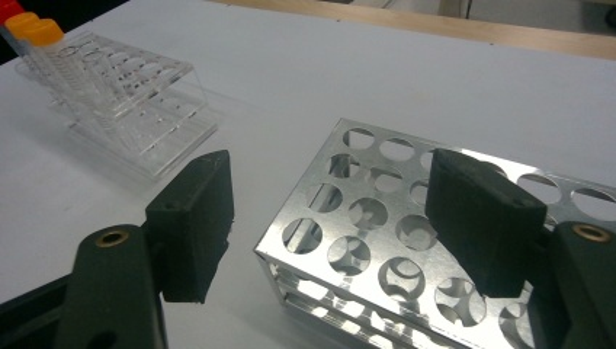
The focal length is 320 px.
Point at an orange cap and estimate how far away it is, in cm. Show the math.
Pixel: (44, 32)
Edges: (30, 40), (57, 26)
Span in the image = sqrt((57 - 30)**2 + (40 - 26)**2) = 30 px
Actual span ~ 2.0 cm
Depth = focal length * actual span / span in the image = 320 * 2.0 / 30 = 21.3 cm
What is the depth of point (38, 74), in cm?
27.8
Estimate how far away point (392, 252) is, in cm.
13.6
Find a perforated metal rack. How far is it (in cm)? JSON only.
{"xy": [362, 268], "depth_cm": 13.3}
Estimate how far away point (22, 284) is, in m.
0.22
